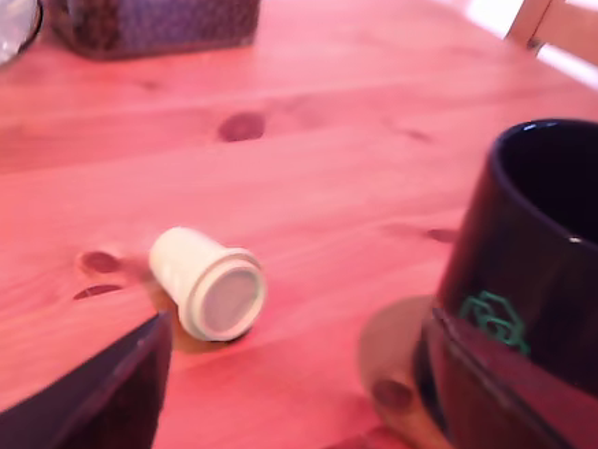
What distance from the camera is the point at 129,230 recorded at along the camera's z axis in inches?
11.01

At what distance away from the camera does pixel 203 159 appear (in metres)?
0.336

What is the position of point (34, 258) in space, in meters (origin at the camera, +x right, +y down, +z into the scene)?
(-0.110, 0.014, 0.257)

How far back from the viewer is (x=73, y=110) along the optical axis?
35.5cm

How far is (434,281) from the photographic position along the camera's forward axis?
287mm

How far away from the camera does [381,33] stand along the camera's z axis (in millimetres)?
534

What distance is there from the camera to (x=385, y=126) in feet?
1.311

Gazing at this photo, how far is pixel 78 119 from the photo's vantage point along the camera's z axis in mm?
347

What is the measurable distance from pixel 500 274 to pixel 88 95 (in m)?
0.281

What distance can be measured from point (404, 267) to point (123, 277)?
12.6 cm

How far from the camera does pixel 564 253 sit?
0.550ft

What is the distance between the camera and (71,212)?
0.282 meters

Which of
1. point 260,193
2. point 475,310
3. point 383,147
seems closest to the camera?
point 475,310

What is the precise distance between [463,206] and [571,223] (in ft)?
0.338

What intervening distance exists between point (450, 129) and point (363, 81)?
78 mm

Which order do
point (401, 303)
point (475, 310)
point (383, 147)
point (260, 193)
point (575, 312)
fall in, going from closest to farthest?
point (575, 312), point (475, 310), point (401, 303), point (260, 193), point (383, 147)

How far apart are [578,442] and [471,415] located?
2.9cm

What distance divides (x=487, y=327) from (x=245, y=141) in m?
0.202

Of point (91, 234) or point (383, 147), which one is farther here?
point (383, 147)

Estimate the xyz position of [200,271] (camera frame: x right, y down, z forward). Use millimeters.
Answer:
(-35, 17, 218)

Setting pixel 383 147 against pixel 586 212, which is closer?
pixel 586 212

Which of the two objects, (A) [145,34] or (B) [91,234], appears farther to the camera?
(A) [145,34]

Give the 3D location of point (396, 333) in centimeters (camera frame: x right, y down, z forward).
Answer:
(3.9, 4.4, 25.7)
